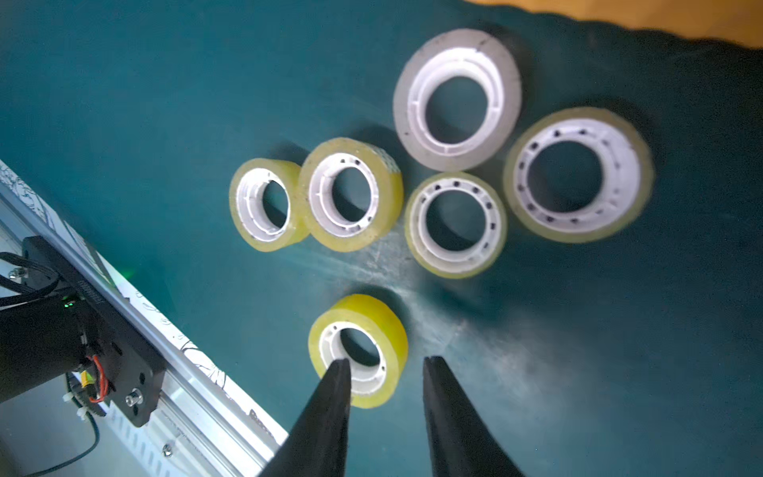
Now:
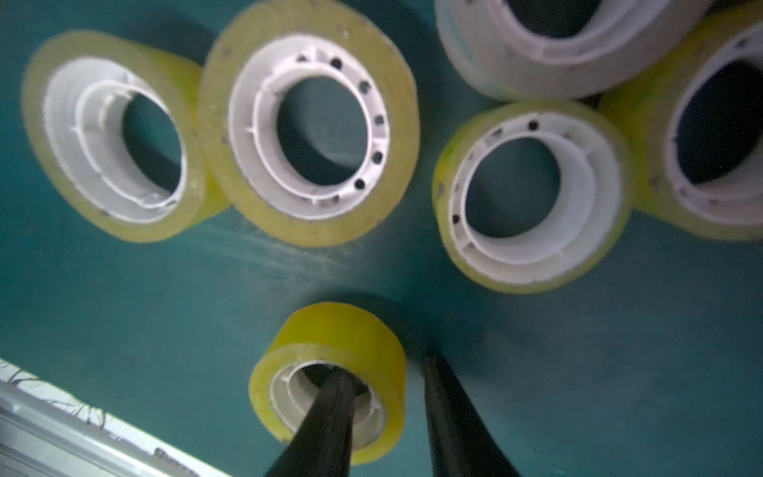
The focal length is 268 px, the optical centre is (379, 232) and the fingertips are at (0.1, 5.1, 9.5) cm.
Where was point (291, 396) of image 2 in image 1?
[331, 351]
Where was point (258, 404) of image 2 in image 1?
[312, 353]
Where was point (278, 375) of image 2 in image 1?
[321, 335]
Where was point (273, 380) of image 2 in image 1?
[317, 338]
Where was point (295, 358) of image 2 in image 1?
[337, 321]
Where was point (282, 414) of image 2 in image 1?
[325, 361]
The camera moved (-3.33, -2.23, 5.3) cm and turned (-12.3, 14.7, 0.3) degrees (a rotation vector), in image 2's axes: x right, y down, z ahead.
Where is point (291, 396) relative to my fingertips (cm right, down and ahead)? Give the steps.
Same point in image 1: (331, 351)
Lens distortion: small
Corrected for the turn = (331, 351) rotated by (12.3, -14.7, -0.3) degrees = (262, 294)
Parallax in y = 294 - 396 = -102 px
Pixels from centre = 294 - 232 = 62 px
Depth = (focal length * move down - pixels from centre * move ahead) / parallax = (268 * (-2.23) - 62 * 5.3) / (-102) = (-597.64 - 328.6) / (-102) = -926.24 / (-102) = 9.1 cm
Right of the camera: about -3.0 cm
Down from the camera: about 5.2 cm
From the fingertips = (right, down, depth) - fingertips = (-3.0, 5.2, 9.1) - (0.1, 5.1, 9.5) = (-3.1, 0.1, -0.4) cm
Is that point where the fingertips would close? maybe
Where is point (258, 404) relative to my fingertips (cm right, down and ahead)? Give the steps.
Same point in image 1: (312, 353)
Lens distortion: small
Corrected for the turn = (312, 353) rotated by (12.3, -14.7, -0.3) degrees = (241, 298)
Parallax in y = 298 - 404 = -106 px
Pixels from centre = 298 - 232 = 66 px
Depth = (focal length * move down - pixels from centre * move ahead) / parallax = (268 * (-2.23) - 66 * 5.3) / (-106) = (-597.64 - 349.8) / (-106) = -947.44 / (-106) = 8.9 cm
Right of the camera: about -4.1 cm
Down from the camera: about 5.4 cm
From the fingertips = (right, down, depth) - fingertips = (-4.1, 5.4, 8.9) - (0.1, 5.1, 9.5) = (-4.2, 0.3, -0.6) cm
Is that point where the fingertips would close? maybe
